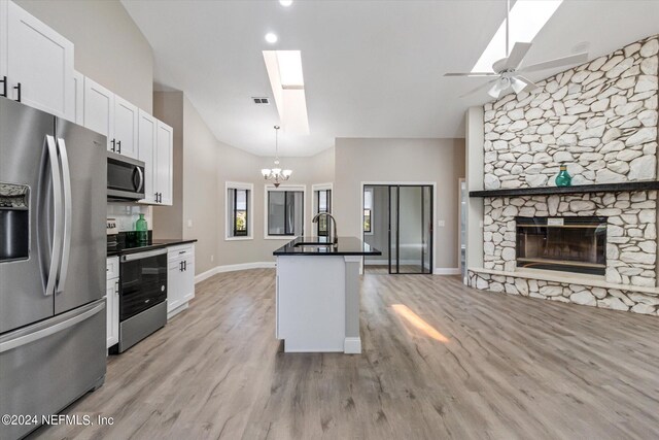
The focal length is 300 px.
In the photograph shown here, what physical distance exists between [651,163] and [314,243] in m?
4.49

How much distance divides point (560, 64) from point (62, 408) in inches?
181

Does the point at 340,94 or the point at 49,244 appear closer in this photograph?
the point at 49,244

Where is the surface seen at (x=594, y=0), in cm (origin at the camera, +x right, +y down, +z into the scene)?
(283, -234, 320)

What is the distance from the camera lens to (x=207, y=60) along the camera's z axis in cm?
420

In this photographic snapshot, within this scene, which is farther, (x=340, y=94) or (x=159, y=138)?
(x=340, y=94)

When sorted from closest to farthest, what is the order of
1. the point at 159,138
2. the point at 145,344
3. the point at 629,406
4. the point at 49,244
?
1. the point at 49,244
2. the point at 629,406
3. the point at 145,344
4. the point at 159,138

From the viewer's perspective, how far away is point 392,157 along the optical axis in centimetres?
671

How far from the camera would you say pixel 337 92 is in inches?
195

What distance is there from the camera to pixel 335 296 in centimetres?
272

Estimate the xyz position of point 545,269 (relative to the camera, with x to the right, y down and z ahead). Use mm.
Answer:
(3522, 807, 4891)

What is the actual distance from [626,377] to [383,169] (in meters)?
5.10

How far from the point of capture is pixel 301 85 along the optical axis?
5980 millimetres

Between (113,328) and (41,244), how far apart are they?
50.8 inches

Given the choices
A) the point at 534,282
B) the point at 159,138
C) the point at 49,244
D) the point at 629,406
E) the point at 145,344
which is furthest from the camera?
the point at 534,282

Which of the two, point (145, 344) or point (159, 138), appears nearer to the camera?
point (145, 344)

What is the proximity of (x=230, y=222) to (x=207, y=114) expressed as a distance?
8.67 feet

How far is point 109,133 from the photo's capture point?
2877 millimetres

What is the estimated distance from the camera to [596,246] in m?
4.41

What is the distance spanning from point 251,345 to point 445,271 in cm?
502

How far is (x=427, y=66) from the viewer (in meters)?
4.34

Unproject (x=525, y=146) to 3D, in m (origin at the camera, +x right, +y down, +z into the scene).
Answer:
(3.25, -1.21, 4.97)

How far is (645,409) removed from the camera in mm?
1917
